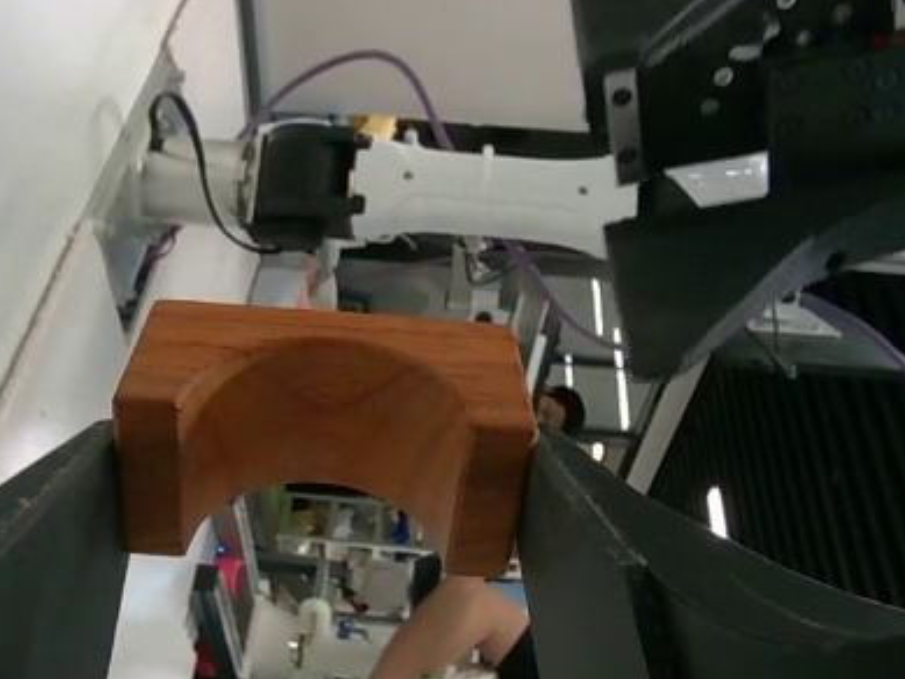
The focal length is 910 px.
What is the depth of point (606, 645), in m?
0.09
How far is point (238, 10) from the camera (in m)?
0.95
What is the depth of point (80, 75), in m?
0.56
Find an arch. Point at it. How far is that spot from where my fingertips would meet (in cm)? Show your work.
Where the fingertips would meet: at (321, 442), depth ≈ 14.9 cm
Arch: at (243, 398), depth ≈ 14.1 cm
Ahead = object depth - fingertip depth = 14.1 - 14.9 = -0.8 cm
Right of the fingertips ≈ -1.2 cm
Down from the fingertips ≈ -0.8 cm
Total distance = sqrt(ahead^2 + right^2 + down^2) = sqrt((-0.8)^2 + (-1.2)^2 + (-0.8)^2) = 1.6 cm
